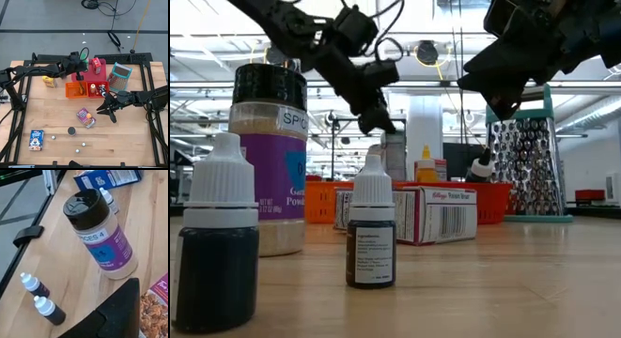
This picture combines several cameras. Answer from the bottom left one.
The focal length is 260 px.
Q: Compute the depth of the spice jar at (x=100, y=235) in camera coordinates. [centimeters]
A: ~27.5 cm
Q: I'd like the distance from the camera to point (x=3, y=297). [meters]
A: ~0.413 m
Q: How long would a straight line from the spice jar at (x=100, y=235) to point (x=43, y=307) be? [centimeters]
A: ~10.4 cm
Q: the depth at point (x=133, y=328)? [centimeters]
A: ~7.9 cm
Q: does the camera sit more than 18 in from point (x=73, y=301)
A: no
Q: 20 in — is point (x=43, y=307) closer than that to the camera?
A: yes
